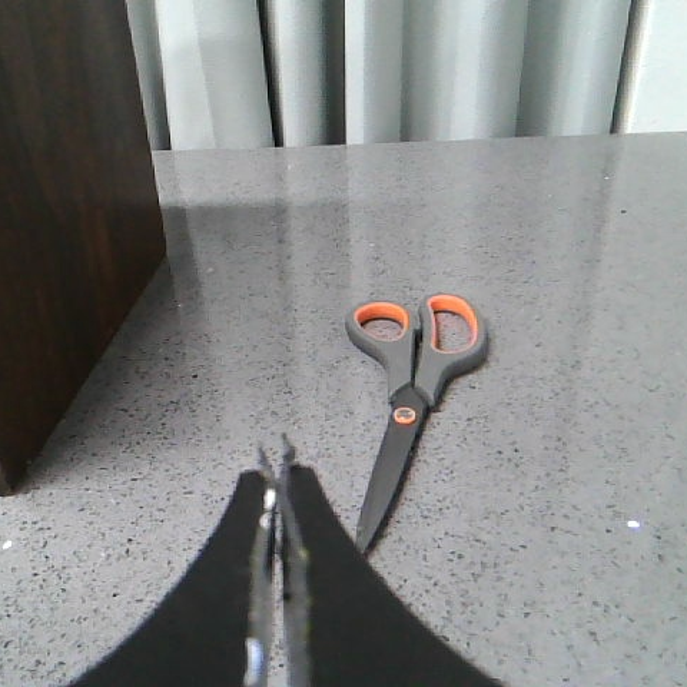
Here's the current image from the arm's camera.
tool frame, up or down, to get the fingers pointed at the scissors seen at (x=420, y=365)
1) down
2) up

1) down

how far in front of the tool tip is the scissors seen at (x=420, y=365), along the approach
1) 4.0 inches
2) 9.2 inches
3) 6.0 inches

2) 9.2 inches

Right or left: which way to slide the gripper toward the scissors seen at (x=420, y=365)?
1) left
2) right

2) right

